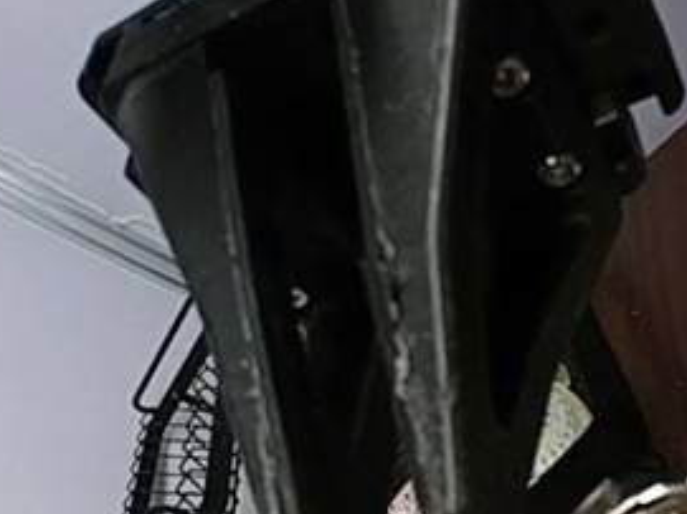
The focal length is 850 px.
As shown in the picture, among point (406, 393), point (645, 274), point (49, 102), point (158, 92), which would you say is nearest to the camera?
point (406, 393)

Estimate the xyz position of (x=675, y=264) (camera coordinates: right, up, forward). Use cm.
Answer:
(25.3, -0.7, 61.6)

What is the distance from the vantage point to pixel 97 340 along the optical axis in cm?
90.3

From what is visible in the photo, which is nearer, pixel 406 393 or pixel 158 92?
pixel 406 393

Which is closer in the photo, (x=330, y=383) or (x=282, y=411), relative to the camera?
(x=282, y=411)

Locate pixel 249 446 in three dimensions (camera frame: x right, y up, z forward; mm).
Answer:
(-12, -23, 102)

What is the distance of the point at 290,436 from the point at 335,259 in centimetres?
4.6

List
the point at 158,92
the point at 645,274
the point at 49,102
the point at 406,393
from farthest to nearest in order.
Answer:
the point at 49,102 > the point at 645,274 > the point at 158,92 > the point at 406,393

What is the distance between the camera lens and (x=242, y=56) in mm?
130

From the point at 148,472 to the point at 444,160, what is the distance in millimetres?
755

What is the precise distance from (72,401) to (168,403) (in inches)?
4.20

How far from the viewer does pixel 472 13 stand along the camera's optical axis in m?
0.106

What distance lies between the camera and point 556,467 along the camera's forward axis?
521mm

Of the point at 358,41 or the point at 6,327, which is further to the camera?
the point at 6,327

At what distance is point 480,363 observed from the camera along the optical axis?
95mm

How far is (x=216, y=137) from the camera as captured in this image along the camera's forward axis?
0.120 m

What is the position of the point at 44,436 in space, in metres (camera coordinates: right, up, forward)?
(-0.302, -0.181, 0.814)

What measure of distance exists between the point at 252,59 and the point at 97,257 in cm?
87.5

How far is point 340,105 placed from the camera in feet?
0.448

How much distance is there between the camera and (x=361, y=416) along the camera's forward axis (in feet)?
0.415

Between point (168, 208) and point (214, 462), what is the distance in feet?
1.538

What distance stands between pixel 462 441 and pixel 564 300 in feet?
0.149

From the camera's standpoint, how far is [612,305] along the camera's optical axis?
66.7 cm
